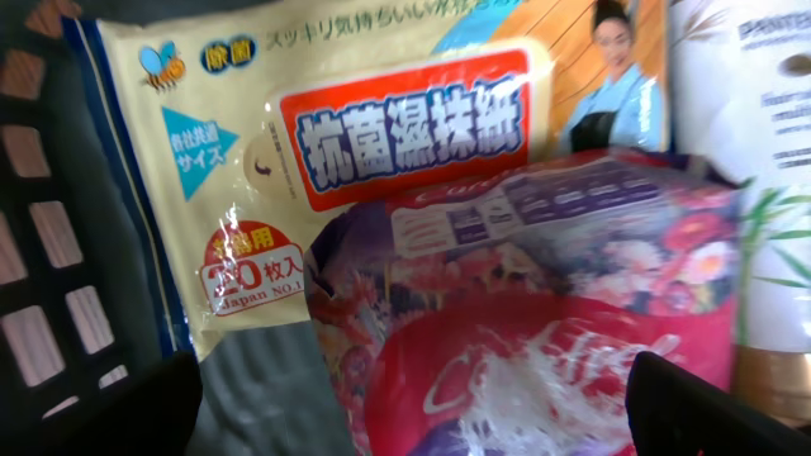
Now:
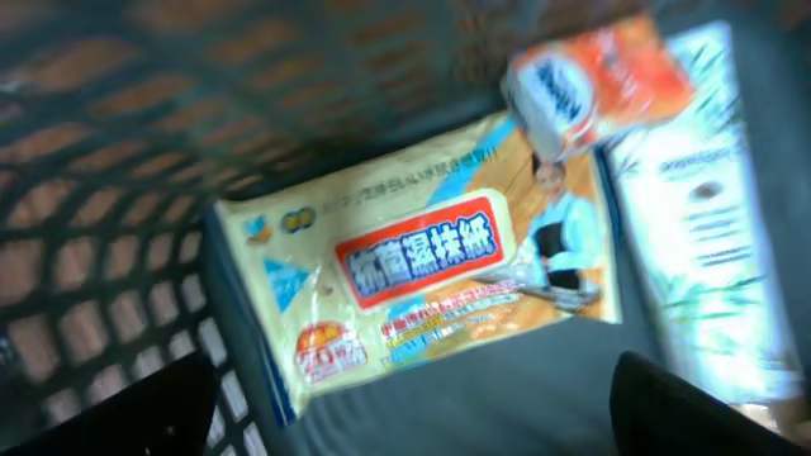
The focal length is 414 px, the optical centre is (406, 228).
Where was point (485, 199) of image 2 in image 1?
[522, 54]
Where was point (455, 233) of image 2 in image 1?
[468, 105]
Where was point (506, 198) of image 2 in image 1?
[551, 57]
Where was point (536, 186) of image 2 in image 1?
[595, 47]
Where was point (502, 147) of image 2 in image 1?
out of view
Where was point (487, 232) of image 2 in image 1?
[514, 110]
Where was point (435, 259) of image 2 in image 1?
[432, 143]
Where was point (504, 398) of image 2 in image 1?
hidden
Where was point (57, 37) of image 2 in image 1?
out of view
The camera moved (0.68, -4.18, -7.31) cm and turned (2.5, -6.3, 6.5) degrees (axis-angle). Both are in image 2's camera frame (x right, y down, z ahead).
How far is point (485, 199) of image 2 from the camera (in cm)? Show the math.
In image 1: (522, 54)
Lens distortion: small
Without the rotation = (522, 54) rotated by (-2.5, 6.3, -6.5) degrees = (550, 55)
Parallax in y = 55 - 199 = -144 px
Pixels from centre = 55 - 228 = -173 px
Depth = (focal length * move down - pixels from centre * move ahead) / parallax = (414 * (-4.18) - (-173) * (-7.31)) / (-144) = (-1730.52 - 1264.63) / (-144) = -2995.15 / (-144) = 20.8 cm
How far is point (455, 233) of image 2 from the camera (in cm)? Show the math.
In image 1: (468, 105)
Lens distortion: small
Without the rotation = (468, 105) rotated by (-2.5, 6.3, -6.5) degrees = (501, 113)
Parallax in y = 113 - 233 = -120 px
Pixels from centre = 113 - 228 = -115 px
Depth = (focal length * move down - pixels from centre * move ahead) / parallax = (414 * (-4.18) - (-115) * (-7.31)) / (-120) = (-1730.52 - 840.65) / (-120) = -2571.17 / (-120) = 21.4 cm
